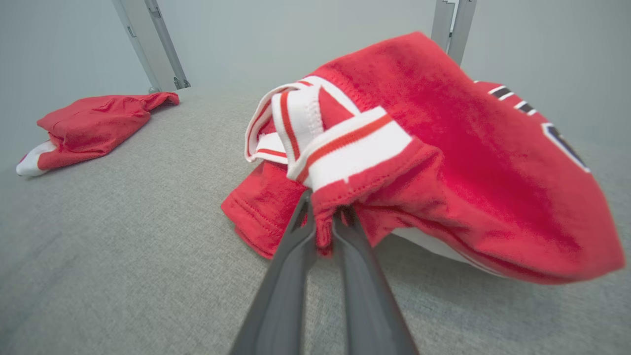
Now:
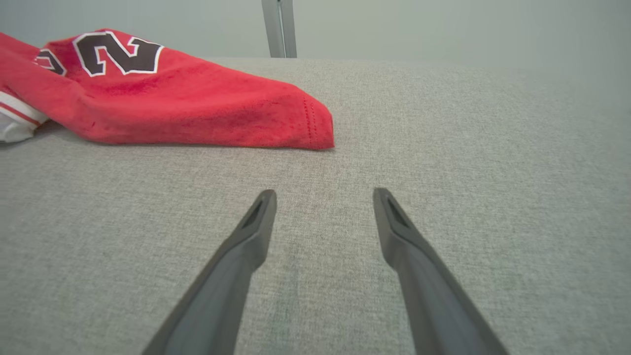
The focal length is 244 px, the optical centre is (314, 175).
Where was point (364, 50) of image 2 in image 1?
[542, 110]
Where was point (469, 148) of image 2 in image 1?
out of view
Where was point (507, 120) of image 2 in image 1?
out of view
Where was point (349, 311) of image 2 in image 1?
out of view
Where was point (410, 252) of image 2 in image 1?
on the gripper
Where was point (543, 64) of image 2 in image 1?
out of view
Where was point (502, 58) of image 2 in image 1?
out of view
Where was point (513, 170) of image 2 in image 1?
out of view
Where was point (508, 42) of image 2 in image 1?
out of view
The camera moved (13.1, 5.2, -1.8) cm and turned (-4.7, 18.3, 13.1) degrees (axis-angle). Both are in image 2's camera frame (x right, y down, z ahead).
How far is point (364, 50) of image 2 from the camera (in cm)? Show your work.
Same point in image 1: (542, 110)
Lens distortion: too large to triangulate
Depth ≈ 61.8 cm
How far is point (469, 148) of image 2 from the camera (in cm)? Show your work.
Same point in image 1: out of view, so can't triangulate
Depth ≈ 18.7 cm
